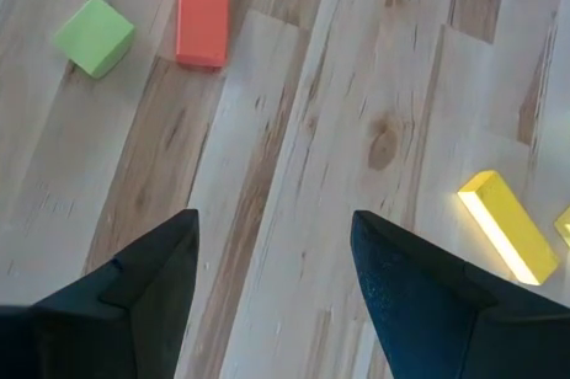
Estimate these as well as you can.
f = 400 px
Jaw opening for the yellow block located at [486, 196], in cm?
approximately 2.8 cm
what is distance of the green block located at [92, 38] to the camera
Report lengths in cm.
approximately 21.5 cm
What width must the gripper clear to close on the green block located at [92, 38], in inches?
approximately 1.4 in
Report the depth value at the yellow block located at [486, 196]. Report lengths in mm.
approximately 255 mm
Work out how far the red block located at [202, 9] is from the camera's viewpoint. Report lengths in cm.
approximately 23.2 cm
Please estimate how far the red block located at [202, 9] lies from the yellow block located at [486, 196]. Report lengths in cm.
approximately 21.3 cm
